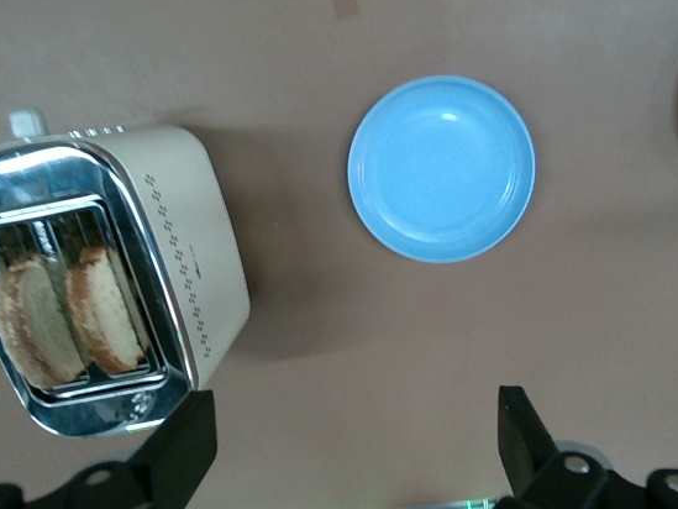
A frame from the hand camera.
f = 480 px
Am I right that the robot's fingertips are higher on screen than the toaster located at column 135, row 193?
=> no
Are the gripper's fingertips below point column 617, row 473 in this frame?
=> no
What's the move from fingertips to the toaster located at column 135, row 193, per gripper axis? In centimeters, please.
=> left 18.6 centimetres, then up 6.3 centimetres, then forward 20.6 centimetres
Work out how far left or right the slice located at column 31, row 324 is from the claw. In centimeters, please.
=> left 24.7 centimetres
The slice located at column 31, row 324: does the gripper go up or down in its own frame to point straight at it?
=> down
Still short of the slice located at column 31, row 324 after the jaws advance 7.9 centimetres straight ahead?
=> yes
